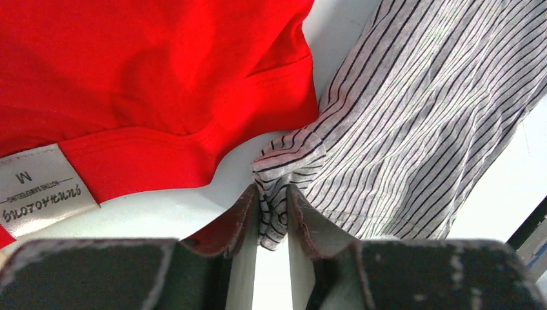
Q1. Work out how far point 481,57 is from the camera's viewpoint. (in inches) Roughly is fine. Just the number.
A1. 7

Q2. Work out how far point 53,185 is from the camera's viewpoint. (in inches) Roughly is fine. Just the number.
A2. 4

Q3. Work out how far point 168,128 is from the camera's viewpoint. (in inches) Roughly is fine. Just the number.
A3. 4

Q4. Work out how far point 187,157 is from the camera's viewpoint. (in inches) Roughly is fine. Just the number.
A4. 5

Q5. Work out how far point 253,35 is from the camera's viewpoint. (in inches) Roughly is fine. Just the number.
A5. 4

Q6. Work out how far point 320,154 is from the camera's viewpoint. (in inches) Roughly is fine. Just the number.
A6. 6

